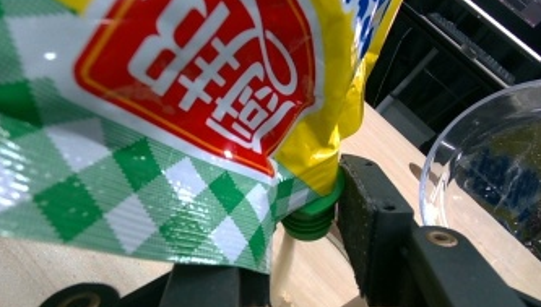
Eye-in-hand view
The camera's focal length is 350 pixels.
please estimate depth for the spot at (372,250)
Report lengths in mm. approximately 79 millimetres
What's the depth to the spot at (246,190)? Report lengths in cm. approximately 7.0 centimetres
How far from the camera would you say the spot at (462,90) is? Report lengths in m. approximately 1.746 metres
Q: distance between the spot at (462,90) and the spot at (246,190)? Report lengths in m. approximately 1.959 metres
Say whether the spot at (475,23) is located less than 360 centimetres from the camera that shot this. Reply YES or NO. YES
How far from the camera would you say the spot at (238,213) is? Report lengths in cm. approximately 6.8 centimetres
